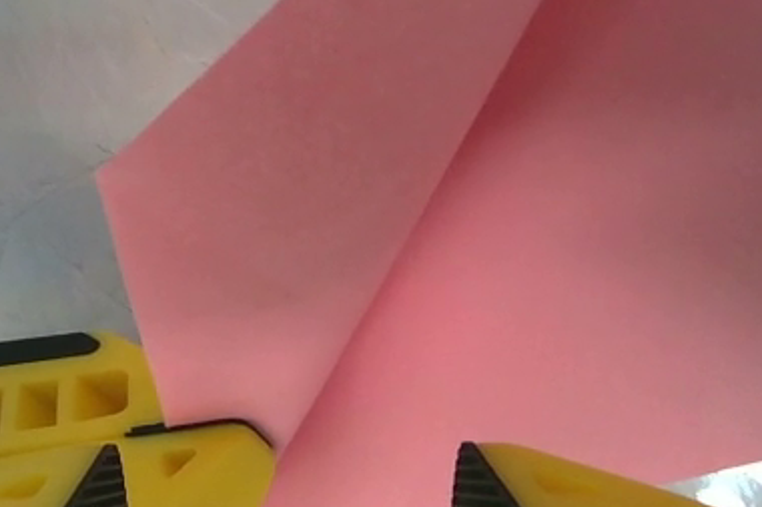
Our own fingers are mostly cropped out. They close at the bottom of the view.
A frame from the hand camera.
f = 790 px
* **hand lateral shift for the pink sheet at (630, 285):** Right 5 cm.
